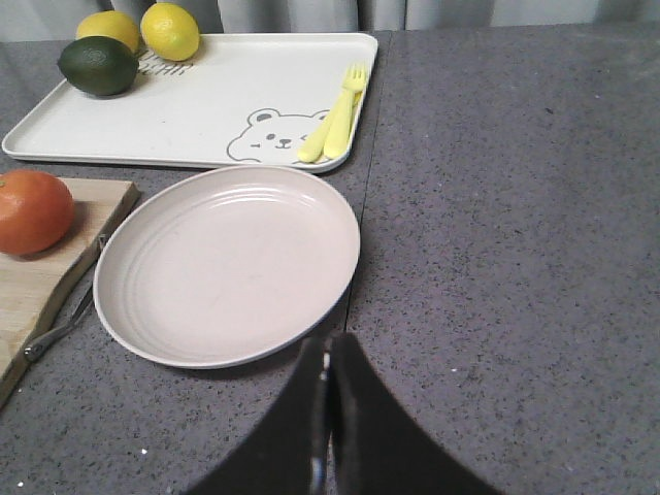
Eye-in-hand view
The gripper's remaining advance to be level with the plate at [234, 260] is 27 cm.
The camera is separated from the cutting board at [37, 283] by 39 cm.
Measured sideways from the fingers, the position of the cutting board is 22 cm to the left.
Horizontally, the plate at [234, 260] is offset from the gripper to the left.
